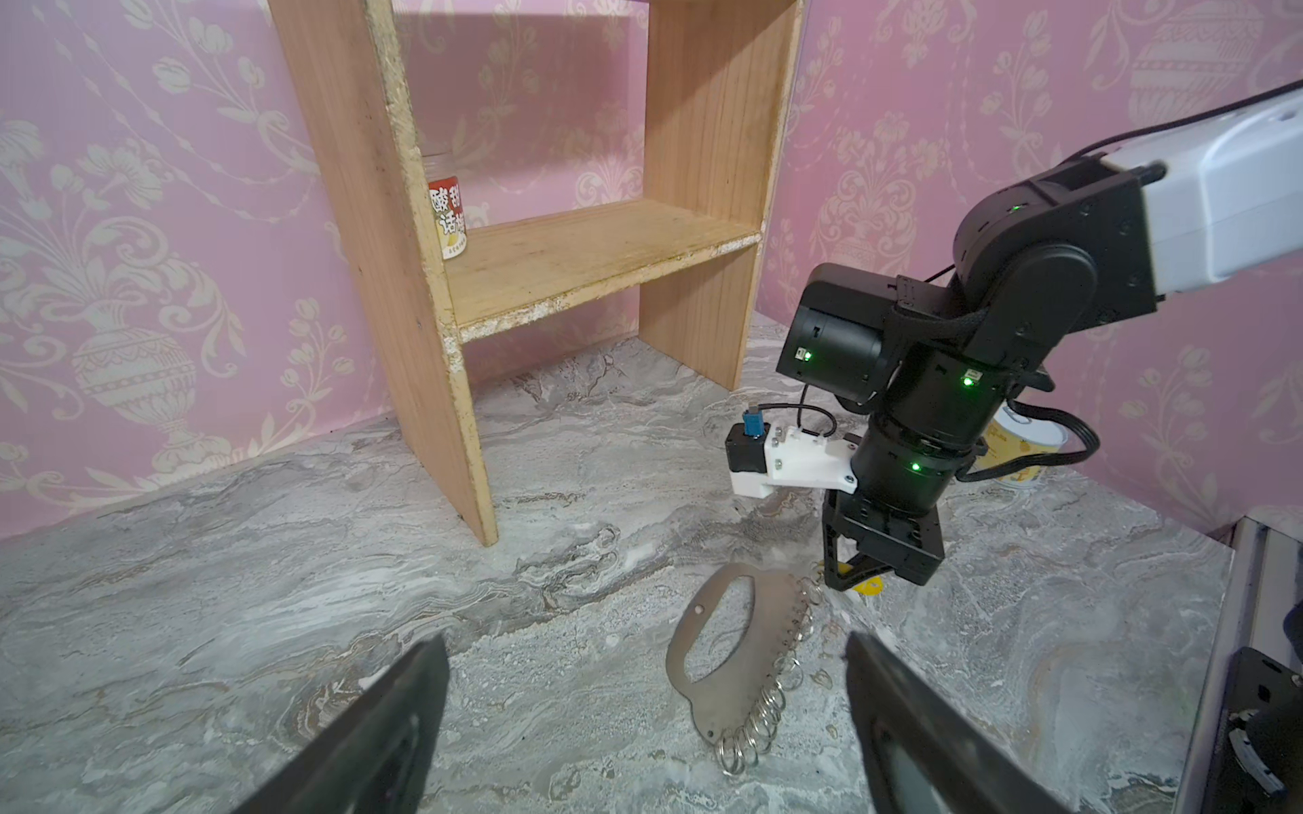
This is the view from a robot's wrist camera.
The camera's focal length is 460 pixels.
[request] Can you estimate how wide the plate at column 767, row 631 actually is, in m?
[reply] Close to 0.087 m.
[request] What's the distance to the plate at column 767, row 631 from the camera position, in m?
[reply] About 0.384 m.
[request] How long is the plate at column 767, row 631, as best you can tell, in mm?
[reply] Best guess, 144 mm.
